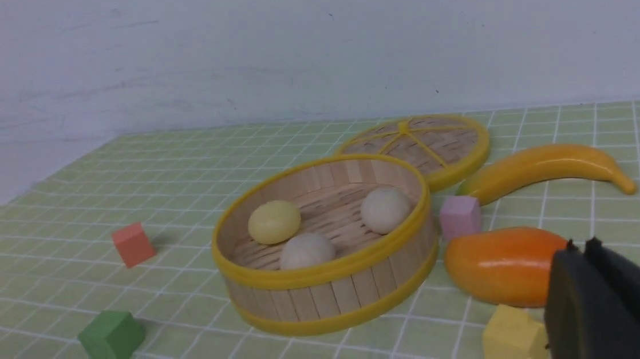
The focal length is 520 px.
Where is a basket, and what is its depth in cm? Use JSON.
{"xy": [321, 279], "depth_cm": 43.9}
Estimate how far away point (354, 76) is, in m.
0.87
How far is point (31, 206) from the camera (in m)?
0.92
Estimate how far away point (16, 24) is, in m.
1.07
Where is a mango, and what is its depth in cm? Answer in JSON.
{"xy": [498, 264], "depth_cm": 42.6}
